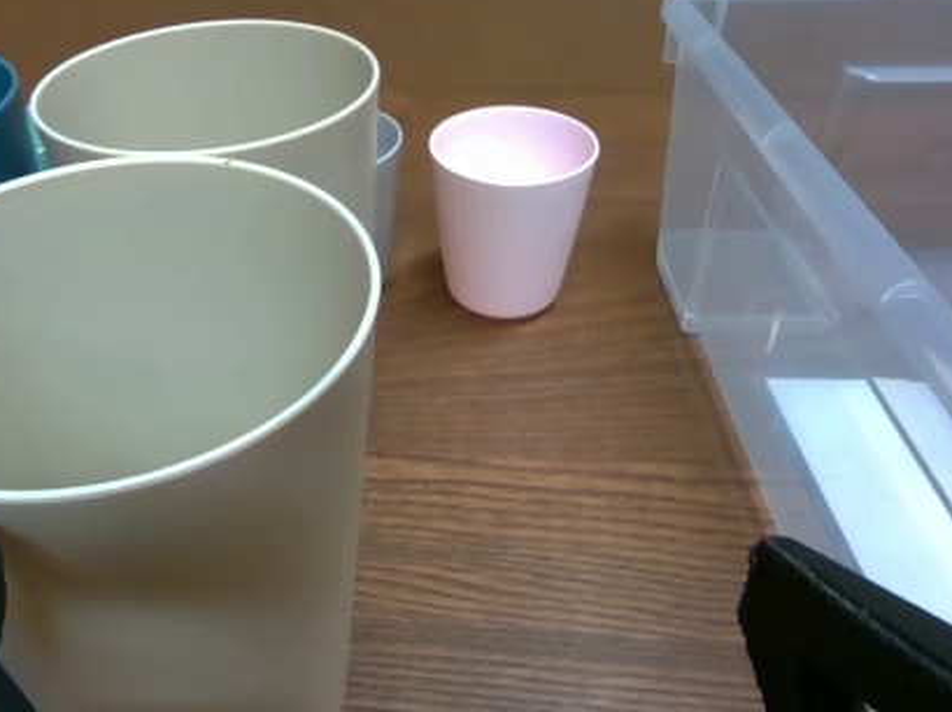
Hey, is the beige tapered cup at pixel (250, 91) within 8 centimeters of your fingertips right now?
No
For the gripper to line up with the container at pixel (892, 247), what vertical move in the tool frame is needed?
Up by 0.1 centimeters
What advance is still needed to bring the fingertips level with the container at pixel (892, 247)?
10.2 centimeters
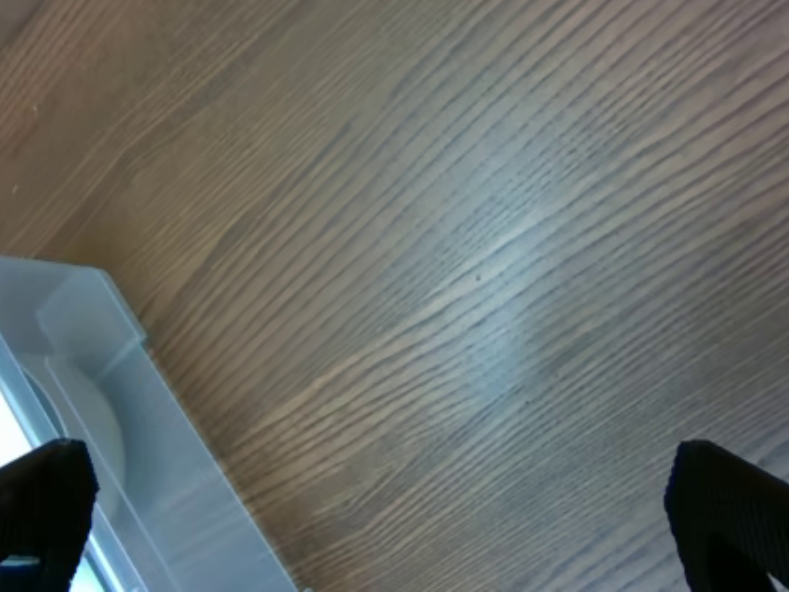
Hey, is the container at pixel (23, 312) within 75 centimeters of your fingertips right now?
Yes
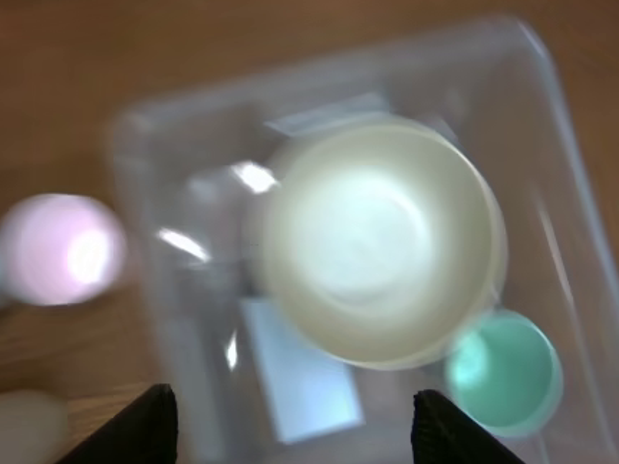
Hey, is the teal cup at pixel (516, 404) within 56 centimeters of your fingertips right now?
Yes
